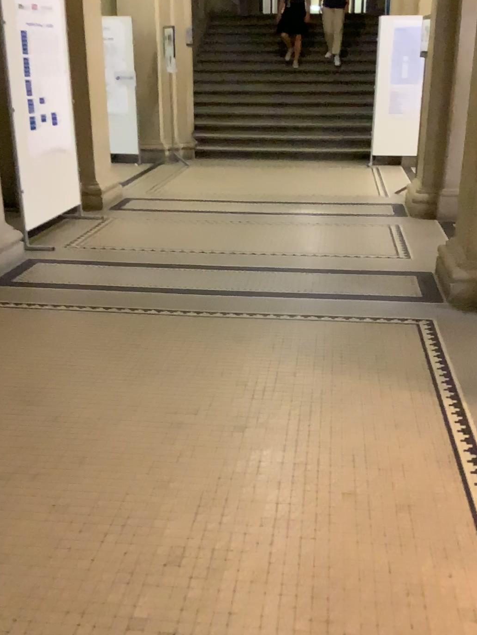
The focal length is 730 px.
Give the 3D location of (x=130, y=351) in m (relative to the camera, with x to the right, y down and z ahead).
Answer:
(-0.55, 0.18, 3.76)

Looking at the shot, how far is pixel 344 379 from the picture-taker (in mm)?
3430

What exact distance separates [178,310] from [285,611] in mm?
2585

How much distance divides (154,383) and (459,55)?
9.57 ft

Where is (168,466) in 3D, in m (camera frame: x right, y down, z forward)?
(-0.26, 0.55, 2.70)

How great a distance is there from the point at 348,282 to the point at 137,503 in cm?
268

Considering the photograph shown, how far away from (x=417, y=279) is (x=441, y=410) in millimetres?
1873

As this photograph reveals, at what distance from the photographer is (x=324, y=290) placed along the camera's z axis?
4682 mm

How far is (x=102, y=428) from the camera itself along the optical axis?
9.80 feet

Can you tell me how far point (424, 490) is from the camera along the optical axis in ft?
8.34

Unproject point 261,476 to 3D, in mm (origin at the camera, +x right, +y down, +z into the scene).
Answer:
(84, 572, 2632)

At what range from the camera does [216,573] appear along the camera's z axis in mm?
2139

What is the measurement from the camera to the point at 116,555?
87.3 inches

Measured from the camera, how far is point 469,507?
2442 millimetres

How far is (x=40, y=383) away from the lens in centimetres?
341

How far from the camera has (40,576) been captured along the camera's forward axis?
2127mm
